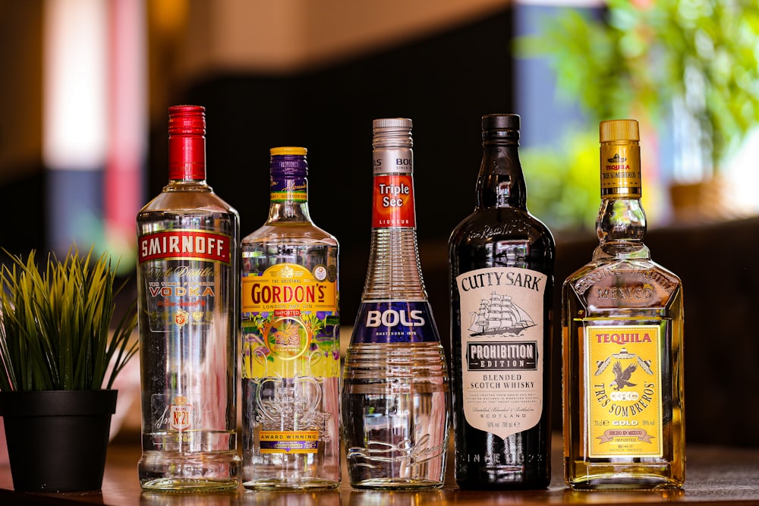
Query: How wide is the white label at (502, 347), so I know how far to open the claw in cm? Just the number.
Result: 6
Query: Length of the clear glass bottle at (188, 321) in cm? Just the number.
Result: 31
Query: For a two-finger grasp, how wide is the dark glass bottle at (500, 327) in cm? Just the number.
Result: 8
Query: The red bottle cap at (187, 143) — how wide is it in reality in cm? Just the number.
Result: 3
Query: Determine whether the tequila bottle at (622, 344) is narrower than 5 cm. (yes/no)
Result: no
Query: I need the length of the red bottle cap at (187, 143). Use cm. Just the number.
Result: 6
